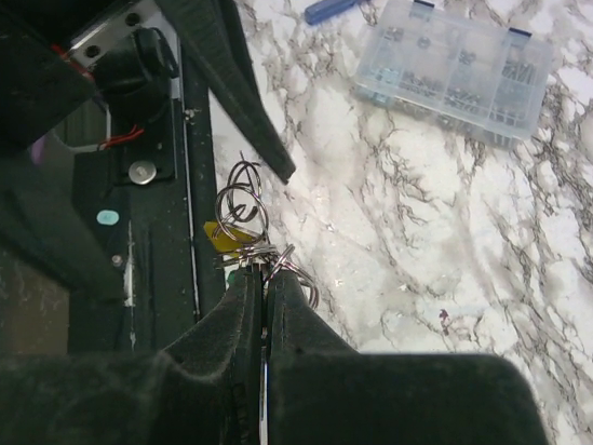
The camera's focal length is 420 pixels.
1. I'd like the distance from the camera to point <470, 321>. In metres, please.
0.415 m, roughly.
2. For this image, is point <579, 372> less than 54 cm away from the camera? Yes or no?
Yes
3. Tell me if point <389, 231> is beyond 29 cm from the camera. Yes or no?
Yes
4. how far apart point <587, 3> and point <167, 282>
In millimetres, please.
650 mm or so.
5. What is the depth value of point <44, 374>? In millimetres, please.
Maybe 32 mm.
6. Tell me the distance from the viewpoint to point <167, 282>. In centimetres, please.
About 42.6 cm.
